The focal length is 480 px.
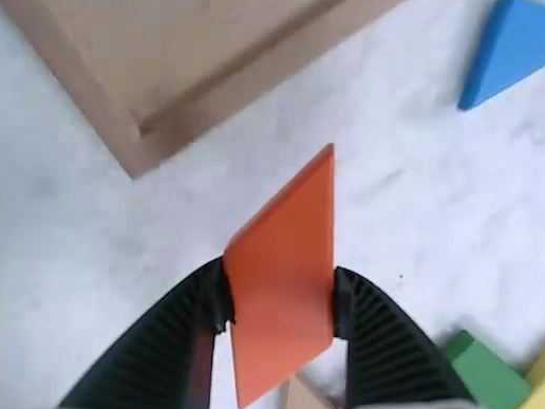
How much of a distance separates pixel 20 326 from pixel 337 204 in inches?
4.59

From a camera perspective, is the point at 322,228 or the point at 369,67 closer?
the point at 322,228

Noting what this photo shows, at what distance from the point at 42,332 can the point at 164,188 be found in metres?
0.07

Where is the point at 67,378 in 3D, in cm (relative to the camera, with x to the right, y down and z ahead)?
(-7.3, 6.2, 17.1)

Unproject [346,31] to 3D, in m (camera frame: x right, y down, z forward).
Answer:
(0.024, -0.057, 0.158)

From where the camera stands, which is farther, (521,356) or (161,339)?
(521,356)

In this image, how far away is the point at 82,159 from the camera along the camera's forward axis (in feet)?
0.50

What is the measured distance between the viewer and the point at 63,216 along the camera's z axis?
15.7cm

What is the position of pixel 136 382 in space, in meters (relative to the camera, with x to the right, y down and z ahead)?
(-0.024, 0.032, 0.087)

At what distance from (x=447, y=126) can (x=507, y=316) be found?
8.0 cm

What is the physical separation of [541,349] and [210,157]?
0.15 meters

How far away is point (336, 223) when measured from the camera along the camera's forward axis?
0.568 ft

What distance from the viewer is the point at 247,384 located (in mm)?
139

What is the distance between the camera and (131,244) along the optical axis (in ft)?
0.54

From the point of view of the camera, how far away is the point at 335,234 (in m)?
0.17

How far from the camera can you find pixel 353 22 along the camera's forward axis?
0.16 metres

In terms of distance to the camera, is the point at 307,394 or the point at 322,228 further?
the point at 307,394

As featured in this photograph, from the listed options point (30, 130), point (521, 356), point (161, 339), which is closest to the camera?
point (161, 339)

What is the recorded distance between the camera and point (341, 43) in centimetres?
15.9

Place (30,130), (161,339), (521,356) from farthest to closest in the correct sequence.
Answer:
(521,356) → (30,130) → (161,339)

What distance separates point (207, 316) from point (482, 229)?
0.12 meters

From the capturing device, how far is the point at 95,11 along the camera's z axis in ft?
0.47
